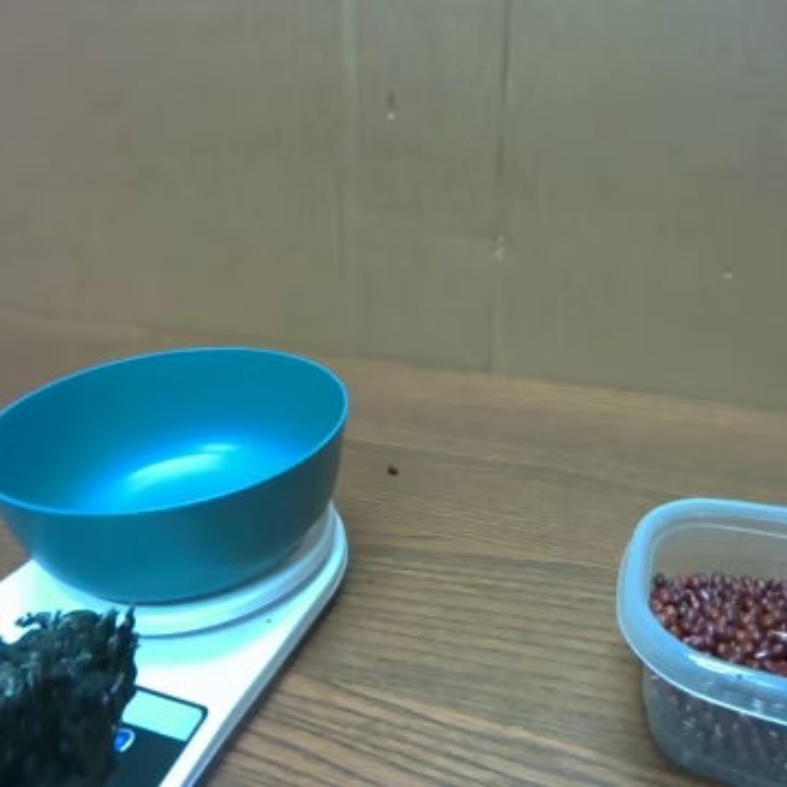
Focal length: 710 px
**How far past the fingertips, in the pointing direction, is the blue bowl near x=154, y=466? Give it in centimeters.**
It's 27.1 cm.

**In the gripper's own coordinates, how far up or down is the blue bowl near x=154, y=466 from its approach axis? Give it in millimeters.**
The up/down move of the end effector in its own frame that lines it up with the blue bowl near x=154, y=466 is 133 mm down.

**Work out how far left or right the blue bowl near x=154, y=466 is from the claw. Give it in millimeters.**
About 186 mm to the left.

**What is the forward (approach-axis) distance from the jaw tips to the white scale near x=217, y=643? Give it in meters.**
About 0.164 m along the axis.

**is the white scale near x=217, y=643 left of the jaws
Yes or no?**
yes

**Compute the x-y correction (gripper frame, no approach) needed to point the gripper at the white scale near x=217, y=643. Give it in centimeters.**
It's 11.8 cm to the left and 16.0 cm down.

